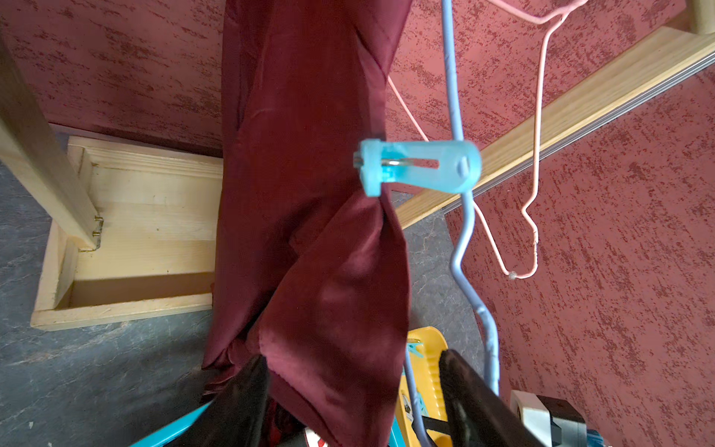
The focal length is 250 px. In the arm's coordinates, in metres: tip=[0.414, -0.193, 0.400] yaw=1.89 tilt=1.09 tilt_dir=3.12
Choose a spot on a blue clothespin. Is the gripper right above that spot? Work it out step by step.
Blue clothespin: pixel (383, 160)
Spot straight below the gripper: (217, 372)
Error right in the picture ≈ -0.006 m (as if seen from straight overhead; perspective puts the point's pixel right of the landing spot)
Error up in the picture ≈ 0.066 m
Picture right, in the arm's axes = (cos(yaw), sin(yaw)) = (cos(1.89), sin(1.89)) = (-0.314, 0.949)
Picture up, in the arm's axes = (-sin(yaw), cos(yaw)) = (-0.949, -0.314)
Move = error right * picture right + error up * picture up = -0.006 * (-0.314, 0.949) + 0.066 * (-0.949, -0.314) = (-0.061, -0.026) m
New position = tip + move = (0.414, -0.193) + (-0.061, -0.026) = (0.353, -0.219) m
Distance to move = sqrt((-0.061)^2 + (-0.026)^2) = 0.066 m
Lined up (within 0.02 m)? 0.066 >= 0.02, so no
